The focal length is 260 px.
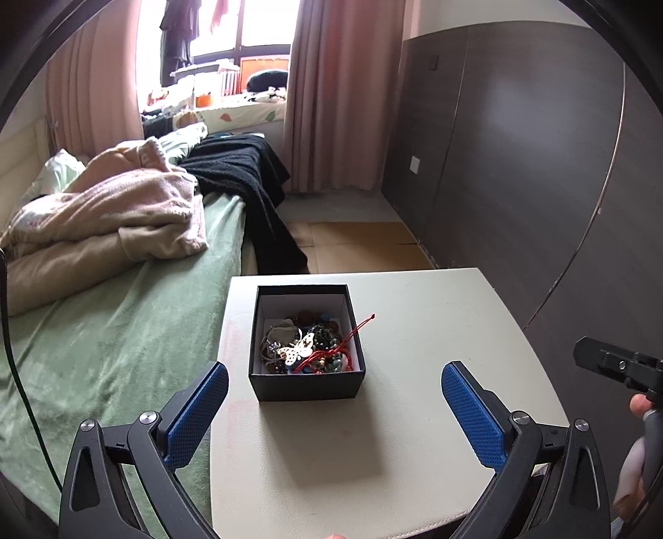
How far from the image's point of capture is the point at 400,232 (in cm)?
136.7

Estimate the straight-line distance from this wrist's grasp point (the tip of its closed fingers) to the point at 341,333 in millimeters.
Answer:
169

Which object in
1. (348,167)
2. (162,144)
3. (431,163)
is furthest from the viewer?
(348,167)

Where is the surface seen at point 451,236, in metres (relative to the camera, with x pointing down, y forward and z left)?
(-0.226, 1.010, -0.509)

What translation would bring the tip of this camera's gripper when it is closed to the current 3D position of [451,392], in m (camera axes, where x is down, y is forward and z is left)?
(0.010, -0.036, -0.050)

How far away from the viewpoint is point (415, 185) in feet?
4.14

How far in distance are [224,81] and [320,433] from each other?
2477 mm

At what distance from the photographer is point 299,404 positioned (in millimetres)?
239

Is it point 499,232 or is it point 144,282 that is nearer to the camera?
point 144,282

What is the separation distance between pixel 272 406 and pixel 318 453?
0.07 metres

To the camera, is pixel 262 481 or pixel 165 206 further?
pixel 165 206

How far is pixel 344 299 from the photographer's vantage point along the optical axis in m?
0.29

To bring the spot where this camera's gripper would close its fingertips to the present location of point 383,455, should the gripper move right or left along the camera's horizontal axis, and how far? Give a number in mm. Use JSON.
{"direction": "right", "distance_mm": 49}

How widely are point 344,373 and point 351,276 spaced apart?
0.20 metres

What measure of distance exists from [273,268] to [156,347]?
2.126 feet

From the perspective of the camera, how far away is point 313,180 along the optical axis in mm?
1532

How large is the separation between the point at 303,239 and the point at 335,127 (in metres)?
0.75

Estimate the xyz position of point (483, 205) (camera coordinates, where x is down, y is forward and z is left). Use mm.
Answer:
(-303, 782, -549)

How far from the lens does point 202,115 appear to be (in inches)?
46.23

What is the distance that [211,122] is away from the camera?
3.996 feet

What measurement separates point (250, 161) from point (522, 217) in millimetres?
939

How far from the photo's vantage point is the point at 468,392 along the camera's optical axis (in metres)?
0.08

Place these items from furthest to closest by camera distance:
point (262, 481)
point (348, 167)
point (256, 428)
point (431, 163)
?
point (348, 167), point (431, 163), point (256, 428), point (262, 481)

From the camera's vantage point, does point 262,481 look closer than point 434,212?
Yes

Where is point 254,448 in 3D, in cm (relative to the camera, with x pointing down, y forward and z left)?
(15.1, 19.8, 7.5)

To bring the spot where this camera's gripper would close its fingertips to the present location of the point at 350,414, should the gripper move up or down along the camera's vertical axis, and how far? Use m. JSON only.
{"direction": "down", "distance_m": 0.093}

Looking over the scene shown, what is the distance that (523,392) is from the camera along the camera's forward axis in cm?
24.6
